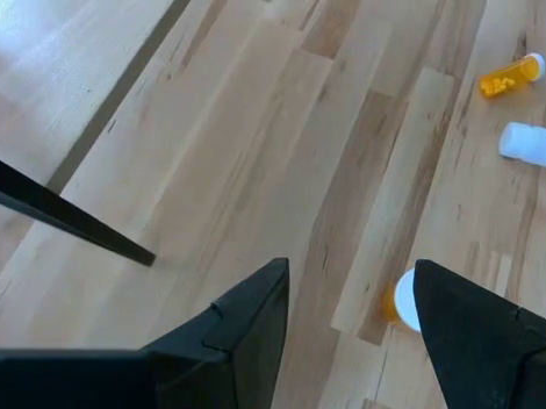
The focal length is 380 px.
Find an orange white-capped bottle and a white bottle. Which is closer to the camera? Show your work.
Orange white-capped bottle: at (524, 71), depth ≈ 38.1 cm
White bottle: at (545, 146), depth ≈ 34.1 cm
Depths: 34.1 < 38.1
Answer: white bottle
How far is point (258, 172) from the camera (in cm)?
34.5
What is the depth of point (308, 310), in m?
0.31
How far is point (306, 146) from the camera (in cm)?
35.6
